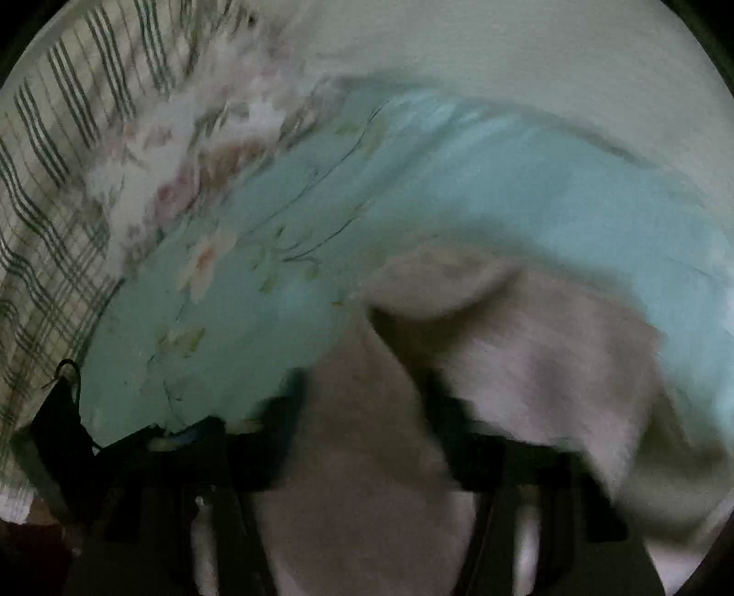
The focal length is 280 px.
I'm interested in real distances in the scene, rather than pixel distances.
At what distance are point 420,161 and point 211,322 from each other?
267 millimetres

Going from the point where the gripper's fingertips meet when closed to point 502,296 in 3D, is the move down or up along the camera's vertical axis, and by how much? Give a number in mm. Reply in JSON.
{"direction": "up", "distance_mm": 40}

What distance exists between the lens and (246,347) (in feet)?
0.78

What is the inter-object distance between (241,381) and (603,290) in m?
0.28

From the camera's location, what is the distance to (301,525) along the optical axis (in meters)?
0.12

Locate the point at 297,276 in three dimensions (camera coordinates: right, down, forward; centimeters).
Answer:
(-5.9, -2.4, 24.8)

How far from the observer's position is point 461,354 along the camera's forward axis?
147 millimetres

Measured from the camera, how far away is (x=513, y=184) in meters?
0.19

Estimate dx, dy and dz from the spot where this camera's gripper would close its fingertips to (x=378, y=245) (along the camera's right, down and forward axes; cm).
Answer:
(1.0, -8.2, 9.2)

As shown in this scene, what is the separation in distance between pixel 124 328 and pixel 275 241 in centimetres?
32.0

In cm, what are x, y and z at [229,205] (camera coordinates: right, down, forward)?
(-18.3, -13.2, 33.7)

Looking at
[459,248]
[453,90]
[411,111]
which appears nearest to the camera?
[459,248]

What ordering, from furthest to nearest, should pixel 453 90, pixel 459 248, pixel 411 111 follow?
pixel 411 111, pixel 453 90, pixel 459 248

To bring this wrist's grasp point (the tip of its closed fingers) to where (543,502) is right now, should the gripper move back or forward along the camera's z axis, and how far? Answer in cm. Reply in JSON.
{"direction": "back", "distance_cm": 8.1}

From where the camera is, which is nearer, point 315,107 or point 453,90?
point 453,90

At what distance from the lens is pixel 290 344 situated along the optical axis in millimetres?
218

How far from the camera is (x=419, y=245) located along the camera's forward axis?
20.6 cm

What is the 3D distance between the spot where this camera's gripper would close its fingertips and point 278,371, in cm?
10.9

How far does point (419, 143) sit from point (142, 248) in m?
0.42

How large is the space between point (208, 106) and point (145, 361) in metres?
0.36

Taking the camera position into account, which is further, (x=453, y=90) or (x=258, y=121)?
(x=258, y=121)

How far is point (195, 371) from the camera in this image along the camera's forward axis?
24.5cm

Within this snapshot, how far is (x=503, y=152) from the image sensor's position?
205 mm

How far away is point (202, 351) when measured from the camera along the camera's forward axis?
0.836ft

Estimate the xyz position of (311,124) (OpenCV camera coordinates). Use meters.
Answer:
(-0.067, -0.225, 0.303)

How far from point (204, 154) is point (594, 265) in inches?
16.97
